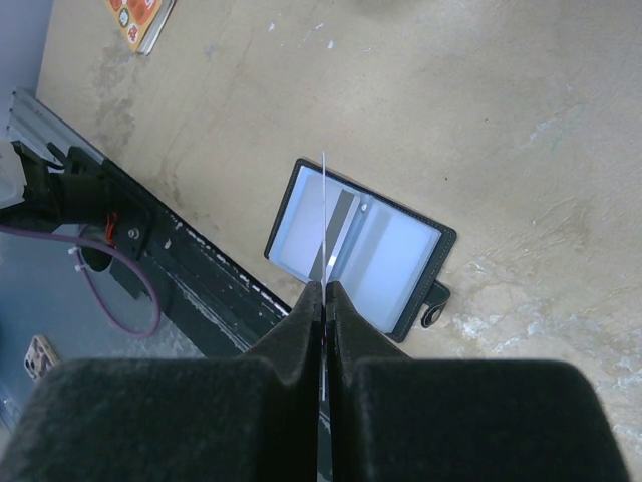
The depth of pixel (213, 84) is 41.7 cm.
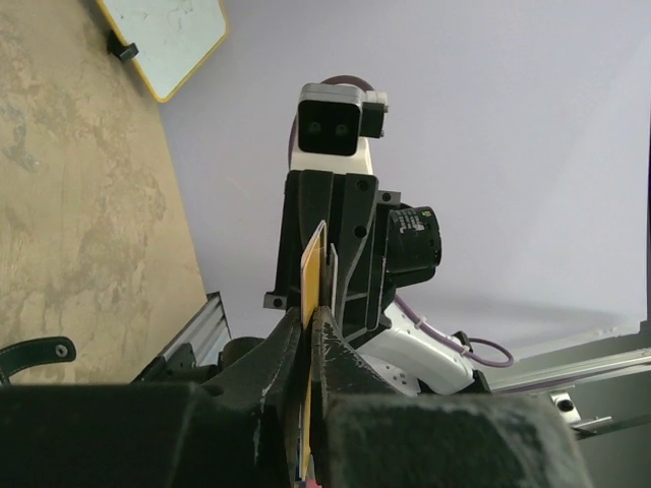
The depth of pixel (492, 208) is 79.5 cm.
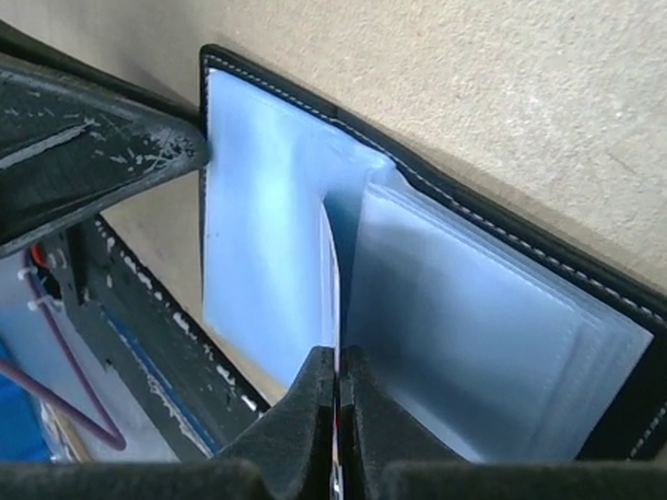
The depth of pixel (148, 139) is 18.3 cm.
